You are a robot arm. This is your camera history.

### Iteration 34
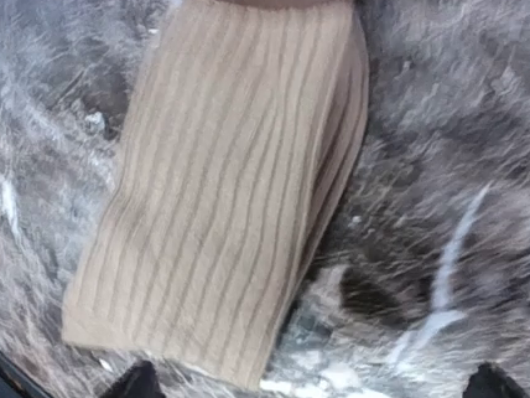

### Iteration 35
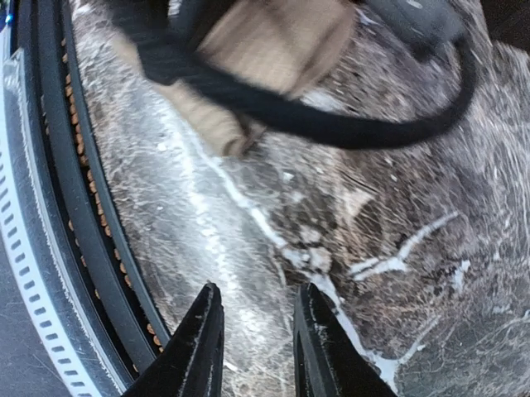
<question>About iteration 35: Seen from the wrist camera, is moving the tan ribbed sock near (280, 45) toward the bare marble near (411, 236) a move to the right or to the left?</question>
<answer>right</answer>
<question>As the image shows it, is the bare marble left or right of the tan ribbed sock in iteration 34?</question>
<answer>right</answer>
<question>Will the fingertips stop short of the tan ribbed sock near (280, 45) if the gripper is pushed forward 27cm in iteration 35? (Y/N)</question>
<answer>N</answer>
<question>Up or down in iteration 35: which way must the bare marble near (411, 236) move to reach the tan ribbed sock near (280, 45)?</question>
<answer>up</answer>
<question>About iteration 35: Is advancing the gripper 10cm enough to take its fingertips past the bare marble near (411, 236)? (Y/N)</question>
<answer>Y</answer>
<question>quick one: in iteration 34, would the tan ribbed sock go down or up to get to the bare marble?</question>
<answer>down</answer>
